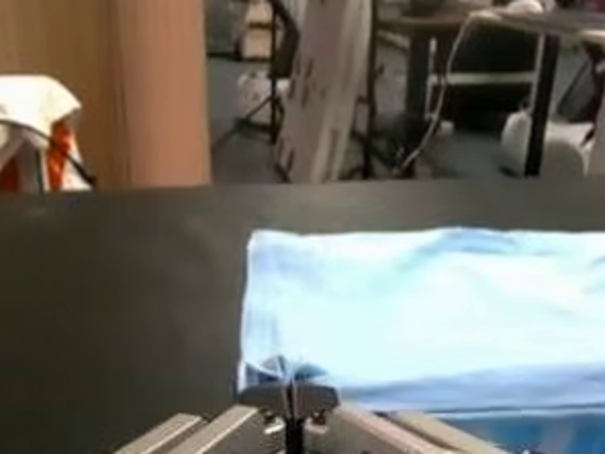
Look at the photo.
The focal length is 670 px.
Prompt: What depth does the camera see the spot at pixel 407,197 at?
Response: Around 0.572 m.

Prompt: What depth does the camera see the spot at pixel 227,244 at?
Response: Around 0.481 m.

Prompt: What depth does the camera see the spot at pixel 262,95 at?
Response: Around 3.986 m.

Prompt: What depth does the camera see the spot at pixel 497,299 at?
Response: Around 0.410 m.

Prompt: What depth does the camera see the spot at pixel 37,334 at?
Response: Around 0.368 m.

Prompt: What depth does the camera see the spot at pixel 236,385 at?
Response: Around 0.332 m.

